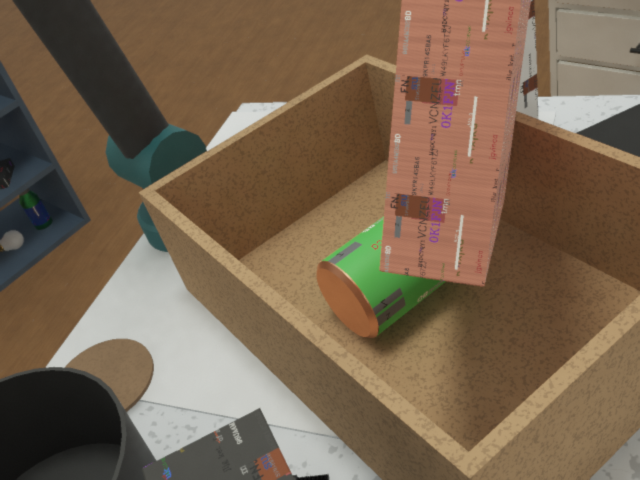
depth of point x=571, y=215
Give it in inches. No need to be exact. Spell it out.
twenty-three inches
What depth does the camera see point x=299, y=318 at in inches? No need to be exact. Spell it out.
eighteen inches
From this vantage point, how far off is point x=523, y=411 in inches? No need to be exact. Spell it out.
fifteen inches
how far away is point x=344, y=141 from the camera in this shot
Give it in inches. No need to be exact. Spell it out.
twenty-nine inches
Give the depth of point x=376, y=251 relative to the camera. Give it in inches. No need to be exact. Spell it out.
twenty-two inches
Point x=149, y=460 closer than 40 inches to the lens? Return a boolean.
true
